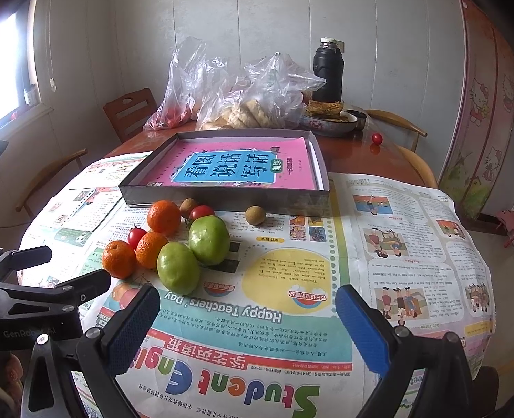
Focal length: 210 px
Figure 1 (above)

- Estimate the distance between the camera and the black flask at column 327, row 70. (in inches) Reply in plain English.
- Relative to the camera, the black flask at column 327, row 70 sits at a depth of 21.5 in.
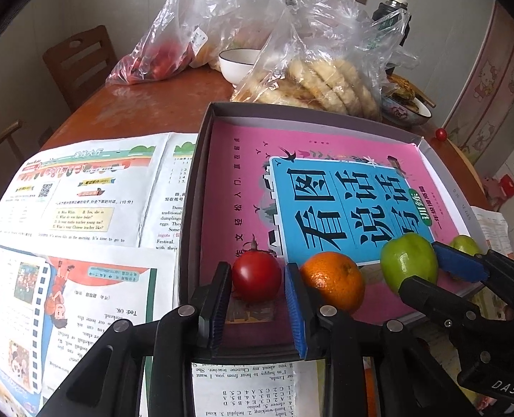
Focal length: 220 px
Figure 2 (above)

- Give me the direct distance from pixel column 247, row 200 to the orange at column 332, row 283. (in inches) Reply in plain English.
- Measured in 3D, the distance from pixel column 247, row 200 to the orange at column 332, row 283 is 3.7 in.
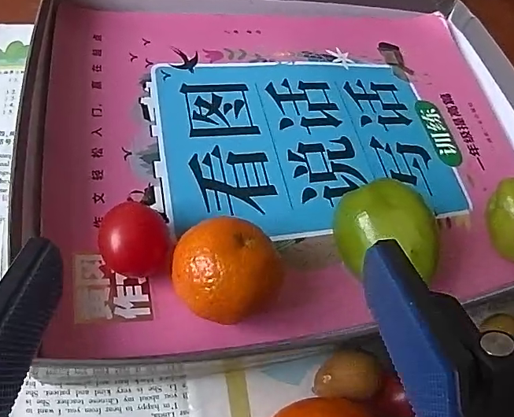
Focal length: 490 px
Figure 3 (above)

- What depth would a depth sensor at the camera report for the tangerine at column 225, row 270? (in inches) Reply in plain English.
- The tangerine at column 225, row 270 sits 6.9 in from the camera.
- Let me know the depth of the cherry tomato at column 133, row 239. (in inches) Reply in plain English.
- In this image, the depth of the cherry tomato at column 133, row 239 is roughly 7.1 in.
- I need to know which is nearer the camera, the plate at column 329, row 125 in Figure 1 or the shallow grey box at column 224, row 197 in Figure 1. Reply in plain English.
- Between the plate at column 329, row 125 in Figure 1 and the shallow grey box at column 224, row 197 in Figure 1, the one closer to the camera is the shallow grey box.
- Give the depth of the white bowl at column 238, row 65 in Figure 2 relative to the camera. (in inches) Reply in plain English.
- The white bowl at column 238, row 65 in Figure 2 appears at a camera distance of 10.5 in.
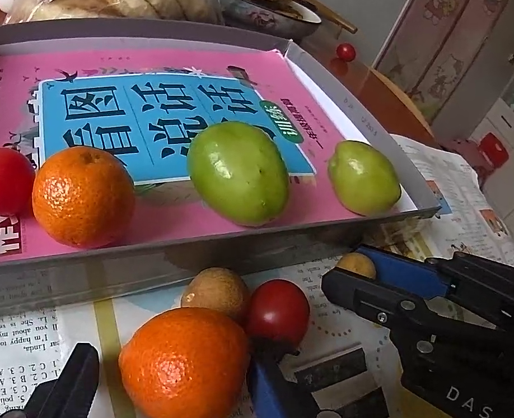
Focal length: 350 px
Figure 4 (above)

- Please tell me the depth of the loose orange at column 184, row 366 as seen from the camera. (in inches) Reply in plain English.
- The scene depth at the loose orange at column 184, row 366 is 3.6 in.
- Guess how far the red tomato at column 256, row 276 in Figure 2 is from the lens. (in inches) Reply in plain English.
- Looking through the camera, the red tomato at column 256, row 276 in Figure 2 is about 4.4 in away.
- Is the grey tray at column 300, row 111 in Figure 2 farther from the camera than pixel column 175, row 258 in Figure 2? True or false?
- True
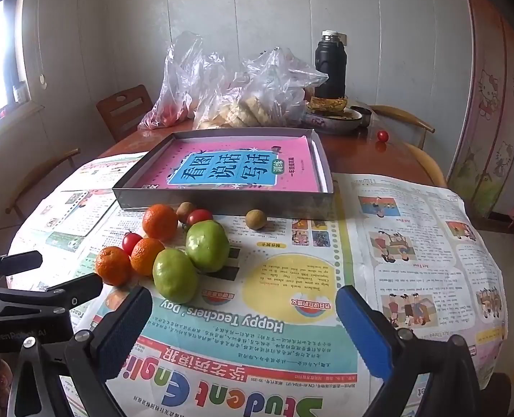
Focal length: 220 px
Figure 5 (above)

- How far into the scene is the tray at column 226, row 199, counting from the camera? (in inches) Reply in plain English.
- The tray at column 226, row 199 is at a depth of 10.2 in.
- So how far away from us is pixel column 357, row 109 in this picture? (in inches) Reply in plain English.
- From where the picture was taken, pixel column 357, row 109 is about 22.6 in away.
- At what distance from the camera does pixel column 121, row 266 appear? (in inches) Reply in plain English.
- In camera coordinates, pixel column 121, row 266 has a depth of 7.2 in.
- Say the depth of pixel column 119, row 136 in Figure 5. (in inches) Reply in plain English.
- In camera coordinates, pixel column 119, row 136 in Figure 5 has a depth of 39.4 in.
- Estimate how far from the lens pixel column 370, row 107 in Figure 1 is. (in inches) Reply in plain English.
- The distance between the camera and pixel column 370, row 107 in Figure 1 comes out to 42.0 in.
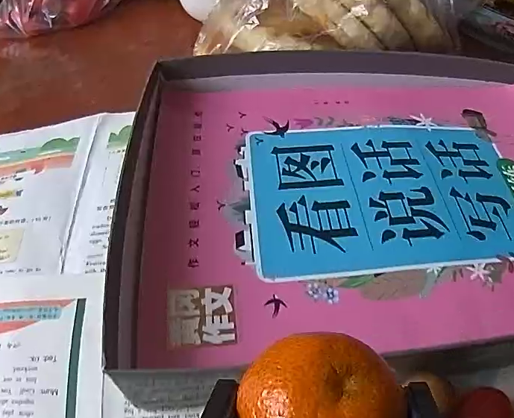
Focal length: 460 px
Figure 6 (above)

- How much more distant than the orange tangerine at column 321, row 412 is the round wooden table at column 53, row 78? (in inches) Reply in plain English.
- Along the optical axis, the round wooden table at column 53, row 78 is offset behind the orange tangerine at column 321, row 412 by 11.8 in.
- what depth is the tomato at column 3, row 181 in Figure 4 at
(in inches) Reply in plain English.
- From where the picture was taken, the tomato at column 3, row 181 in Figure 4 is about 4.3 in away.
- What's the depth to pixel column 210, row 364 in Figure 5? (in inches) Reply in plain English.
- The distance between the lens and pixel column 210, row 364 in Figure 5 is 5.3 in.
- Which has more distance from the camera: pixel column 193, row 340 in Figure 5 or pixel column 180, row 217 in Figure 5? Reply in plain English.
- Of the two, pixel column 180, row 217 in Figure 5 and pixel column 193, row 340 in Figure 5, the farther is pixel column 180, row 217 in Figure 5.
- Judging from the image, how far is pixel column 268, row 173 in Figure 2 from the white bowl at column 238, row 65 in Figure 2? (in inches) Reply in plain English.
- The straight-line distance between pixel column 268, row 173 in Figure 2 and the white bowl at column 238, row 65 in Figure 2 is 7.6 in.
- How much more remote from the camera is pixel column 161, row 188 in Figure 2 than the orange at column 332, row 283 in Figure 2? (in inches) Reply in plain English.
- Seen from the camera, pixel column 161, row 188 in Figure 2 lies further off than the orange at column 332, row 283 in Figure 2 by about 3.2 in.
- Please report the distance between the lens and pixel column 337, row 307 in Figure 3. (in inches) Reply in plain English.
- Looking through the camera, pixel column 337, row 307 in Figure 3 is about 8.4 in away.
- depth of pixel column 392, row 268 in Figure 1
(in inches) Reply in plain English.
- Relative to the camera, pixel column 392, row 268 in Figure 1 sits at a depth of 7.8 in.
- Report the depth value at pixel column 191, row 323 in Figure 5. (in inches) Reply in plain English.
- The camera is separated from pixel column 191, row 323 in Figure 5 by 6.4 in.
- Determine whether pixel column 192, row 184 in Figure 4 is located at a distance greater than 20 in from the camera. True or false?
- False
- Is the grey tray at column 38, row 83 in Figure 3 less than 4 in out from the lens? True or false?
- False
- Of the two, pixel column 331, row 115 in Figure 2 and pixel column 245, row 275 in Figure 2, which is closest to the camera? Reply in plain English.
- Checking pixel column 331, row 115 in Figure 2 against pixel column 245, row 275 in Figure 2, the one with less depth is pixel column 245, row 275 in Figure 2.
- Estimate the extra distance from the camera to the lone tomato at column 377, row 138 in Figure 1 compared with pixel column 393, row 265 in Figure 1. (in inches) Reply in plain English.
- With pixel column 393, row 265 in Figure 1 set to zero depth, the lone tomato at column 377, row 138 in Figure 1 sits at 11.2 in.
